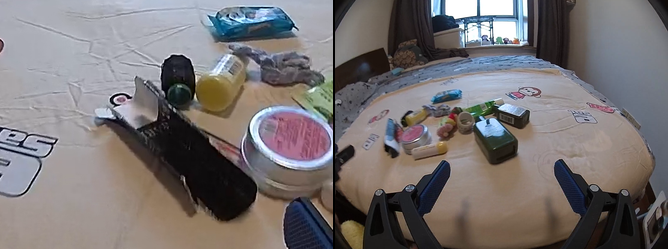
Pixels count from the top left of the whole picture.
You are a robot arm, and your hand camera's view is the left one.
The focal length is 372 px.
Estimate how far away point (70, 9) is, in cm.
47.2
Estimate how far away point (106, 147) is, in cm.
26.4
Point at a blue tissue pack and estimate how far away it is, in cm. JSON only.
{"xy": [250, 21], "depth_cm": 38.0}
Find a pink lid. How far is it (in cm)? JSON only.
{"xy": [292, 143], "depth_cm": 22.5}
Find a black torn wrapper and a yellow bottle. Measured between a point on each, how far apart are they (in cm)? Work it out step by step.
Black torn wrapper: pixel (187, 152), depth ≈ 23.3 cm
Yellow bottle: pixel (220, 81), depth ≈ 27.7 cm
Offset in the image plane ≈ 5.6 cm
Depth offset = 27.7 − 23.3 = 4.4 cm
Distance = √(offset in the image plane² + depth offset²) = √(5.6² + 4.4²) = 7.1 cm
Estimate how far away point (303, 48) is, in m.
0.371
